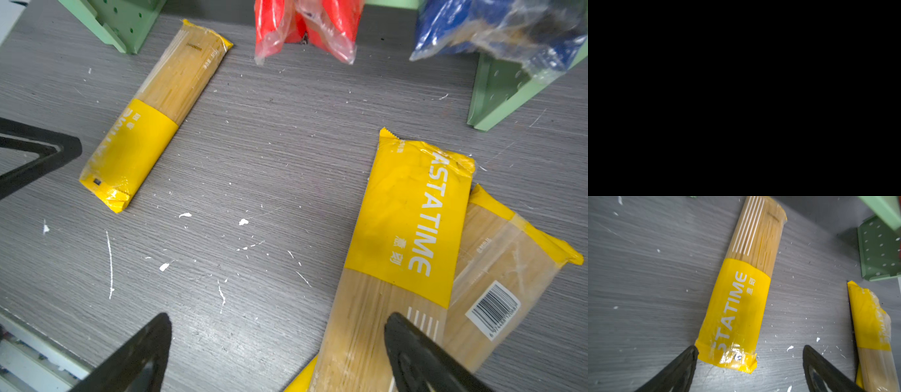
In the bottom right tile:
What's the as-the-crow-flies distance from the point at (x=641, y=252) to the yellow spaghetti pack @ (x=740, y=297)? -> Straight line: 5.1 inches.
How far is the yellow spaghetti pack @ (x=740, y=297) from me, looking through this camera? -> That's 5.6 inches.
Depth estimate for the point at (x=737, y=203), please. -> Around 7.8 inches.
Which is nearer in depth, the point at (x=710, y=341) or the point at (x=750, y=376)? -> The point at (x=710, y=341) is the nearer one.
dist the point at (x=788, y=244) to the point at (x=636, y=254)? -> About 9.7 inches.
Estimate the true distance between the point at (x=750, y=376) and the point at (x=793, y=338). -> I'd say 3.8 inches.
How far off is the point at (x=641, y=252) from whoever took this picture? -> Its depth is about 5.2 inches.
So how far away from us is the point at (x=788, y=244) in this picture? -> It's 9.2 inches away.
